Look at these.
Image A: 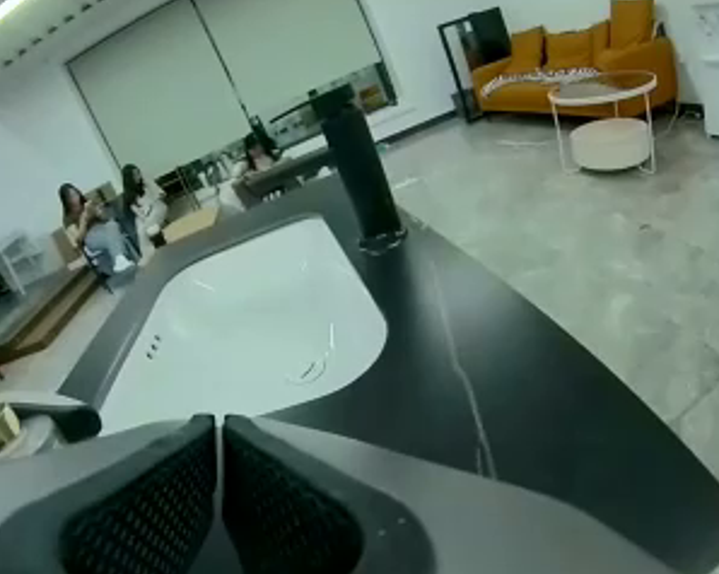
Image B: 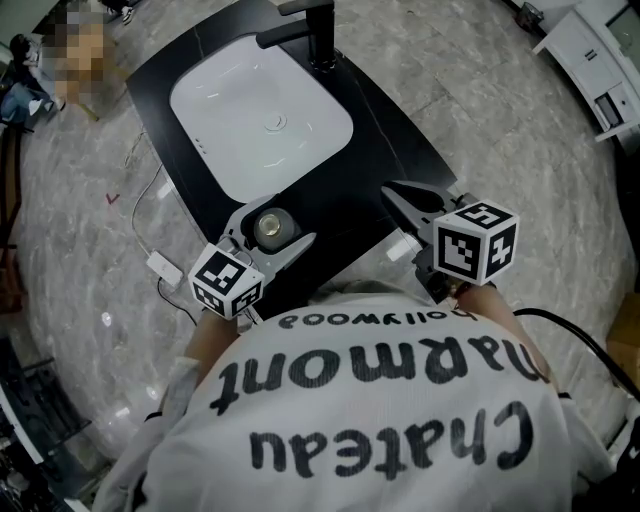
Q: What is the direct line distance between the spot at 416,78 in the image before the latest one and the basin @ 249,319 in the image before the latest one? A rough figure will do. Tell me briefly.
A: About 14ft.
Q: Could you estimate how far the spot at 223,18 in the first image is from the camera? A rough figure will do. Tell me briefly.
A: Approximately 11ft.
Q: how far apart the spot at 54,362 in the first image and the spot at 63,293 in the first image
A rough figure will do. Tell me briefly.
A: About 4ft.
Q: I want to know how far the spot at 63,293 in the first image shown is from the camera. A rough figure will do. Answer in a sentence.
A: That's 10ft.
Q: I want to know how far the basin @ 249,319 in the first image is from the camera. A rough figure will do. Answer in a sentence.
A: I'd estimate 2ft.
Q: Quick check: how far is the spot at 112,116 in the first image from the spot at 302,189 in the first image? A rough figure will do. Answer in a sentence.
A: My estimate is 13ft.
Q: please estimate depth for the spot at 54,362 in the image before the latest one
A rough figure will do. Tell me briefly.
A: Roughly 7ft from the viewpoint.
